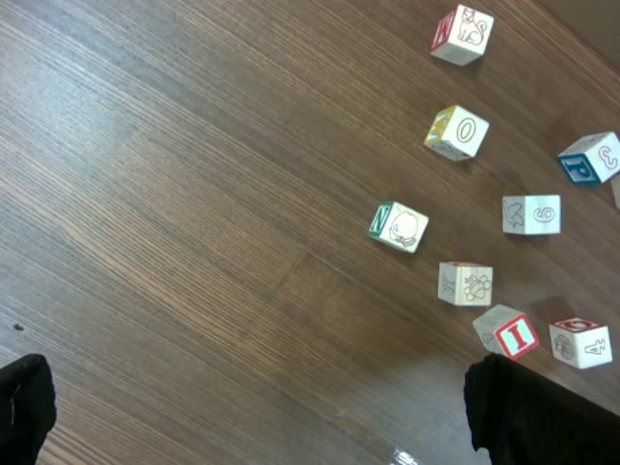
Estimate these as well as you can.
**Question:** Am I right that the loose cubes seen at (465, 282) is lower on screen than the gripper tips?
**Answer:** no

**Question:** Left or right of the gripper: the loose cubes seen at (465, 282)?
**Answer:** right

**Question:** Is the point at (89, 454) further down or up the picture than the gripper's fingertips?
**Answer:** down

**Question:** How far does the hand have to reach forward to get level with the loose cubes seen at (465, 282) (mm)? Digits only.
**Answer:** 211

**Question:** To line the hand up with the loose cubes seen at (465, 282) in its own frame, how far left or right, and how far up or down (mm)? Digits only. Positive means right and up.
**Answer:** [152, -116]

